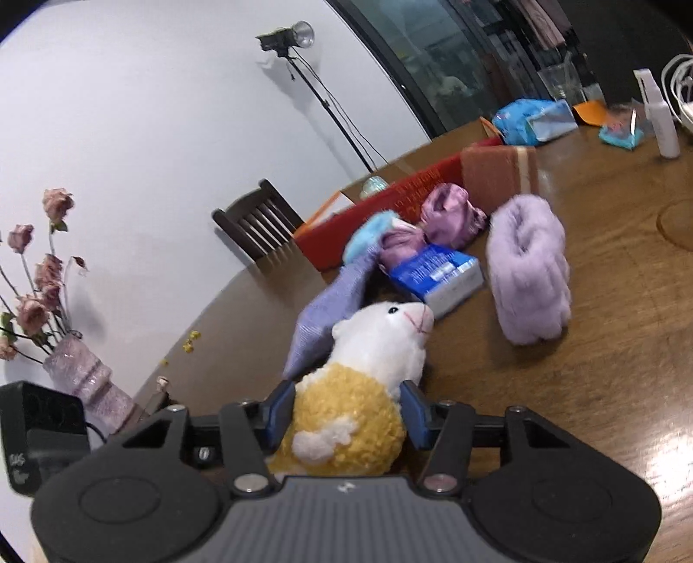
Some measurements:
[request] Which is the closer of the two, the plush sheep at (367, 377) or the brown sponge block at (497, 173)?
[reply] plush sheep
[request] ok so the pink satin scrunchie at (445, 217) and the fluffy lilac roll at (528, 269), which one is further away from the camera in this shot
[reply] pink satin scrunchie
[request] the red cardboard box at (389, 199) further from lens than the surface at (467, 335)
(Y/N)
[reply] Y
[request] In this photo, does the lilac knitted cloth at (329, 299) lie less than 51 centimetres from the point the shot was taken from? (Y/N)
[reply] Y
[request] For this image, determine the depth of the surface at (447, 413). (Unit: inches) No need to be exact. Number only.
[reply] 4
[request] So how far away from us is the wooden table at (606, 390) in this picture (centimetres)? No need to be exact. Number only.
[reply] 11
